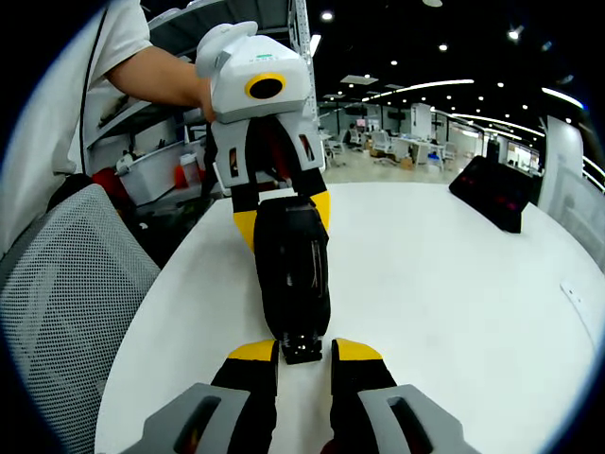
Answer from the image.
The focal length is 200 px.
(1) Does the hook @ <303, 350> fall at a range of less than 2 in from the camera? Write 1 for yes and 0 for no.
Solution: 0
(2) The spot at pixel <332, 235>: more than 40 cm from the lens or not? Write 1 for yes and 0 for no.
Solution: 0
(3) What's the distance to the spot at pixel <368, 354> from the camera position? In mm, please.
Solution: The camera is 80 mm from the spot at pixel <368, 354>.
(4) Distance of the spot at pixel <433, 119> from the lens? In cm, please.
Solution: The spot at pixel <433, 119> sits about 400.9 cm away.
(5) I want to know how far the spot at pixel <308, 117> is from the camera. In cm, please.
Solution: The spot at pixel <308, 117> sits about 15.6 cm away.
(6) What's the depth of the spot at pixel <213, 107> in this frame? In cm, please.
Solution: Around 11.2 cm.
